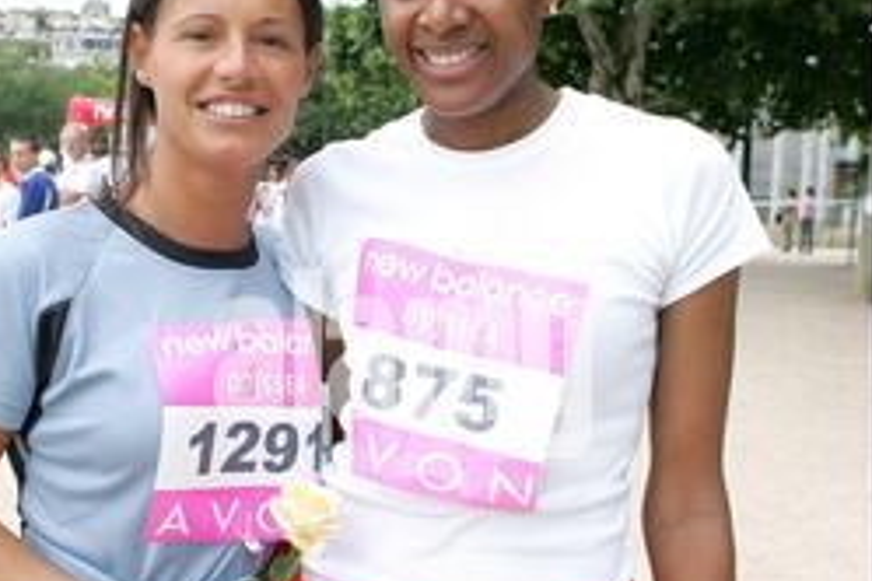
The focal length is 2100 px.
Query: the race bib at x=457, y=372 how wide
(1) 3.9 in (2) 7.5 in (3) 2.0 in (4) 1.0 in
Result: (2) 7.5 in
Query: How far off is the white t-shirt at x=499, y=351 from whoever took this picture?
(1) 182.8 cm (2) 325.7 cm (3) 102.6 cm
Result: (1) 182.8 cm
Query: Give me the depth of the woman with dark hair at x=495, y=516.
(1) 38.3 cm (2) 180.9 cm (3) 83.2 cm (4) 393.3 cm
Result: (2) 180.9 cm
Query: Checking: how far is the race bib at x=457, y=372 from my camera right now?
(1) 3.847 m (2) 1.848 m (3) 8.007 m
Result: (2) 1.848 m
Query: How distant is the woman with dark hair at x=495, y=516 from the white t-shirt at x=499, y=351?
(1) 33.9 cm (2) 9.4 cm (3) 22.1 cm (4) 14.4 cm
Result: (4) 14.4 cm
